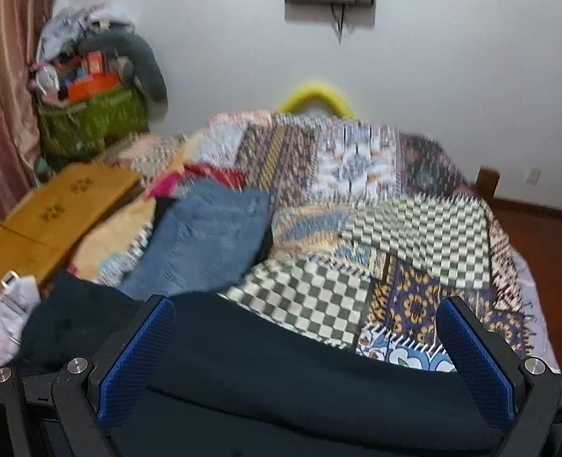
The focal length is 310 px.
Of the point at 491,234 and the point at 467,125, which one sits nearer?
the point at 491,234

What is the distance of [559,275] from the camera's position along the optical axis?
1050 millimetres

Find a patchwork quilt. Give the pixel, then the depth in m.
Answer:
[414, 232], 0.507 m

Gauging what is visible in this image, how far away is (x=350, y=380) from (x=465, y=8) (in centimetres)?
150.9

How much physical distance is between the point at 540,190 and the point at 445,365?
1698mm

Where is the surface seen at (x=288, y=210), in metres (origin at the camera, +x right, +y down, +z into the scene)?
(0.015, -0.038, 0.654)

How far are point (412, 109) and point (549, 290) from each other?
109.3cm

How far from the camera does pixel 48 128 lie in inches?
53.41

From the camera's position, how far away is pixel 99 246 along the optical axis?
53.2 centimetres

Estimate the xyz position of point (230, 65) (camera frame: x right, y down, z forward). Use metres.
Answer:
(-0.269, -0.821, 1.415)

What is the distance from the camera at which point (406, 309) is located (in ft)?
1.25

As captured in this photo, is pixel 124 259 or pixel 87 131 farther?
pixel 87 131

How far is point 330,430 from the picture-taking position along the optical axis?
0.22 m

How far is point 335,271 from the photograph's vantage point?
40.3cm

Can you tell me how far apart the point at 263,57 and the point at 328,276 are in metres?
1.32

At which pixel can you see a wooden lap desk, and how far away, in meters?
[57, 217], 0.648 meters

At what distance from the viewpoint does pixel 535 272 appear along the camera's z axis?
3.566 ft

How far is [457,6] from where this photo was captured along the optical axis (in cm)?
95.7

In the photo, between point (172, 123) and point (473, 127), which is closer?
point (473, 127)
